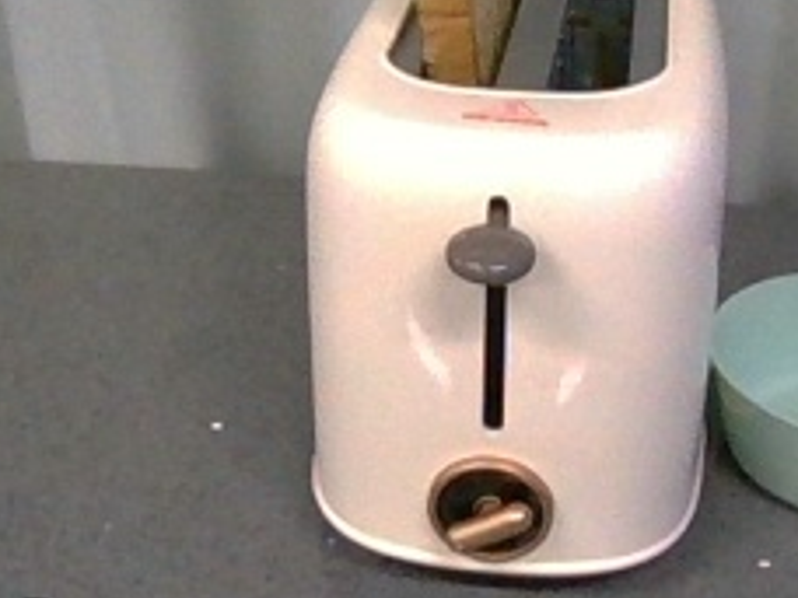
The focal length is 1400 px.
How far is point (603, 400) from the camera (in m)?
0.416
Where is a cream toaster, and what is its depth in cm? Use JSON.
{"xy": [516, 232], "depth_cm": 37.4}
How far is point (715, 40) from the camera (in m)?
0.464
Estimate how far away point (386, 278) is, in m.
0.404
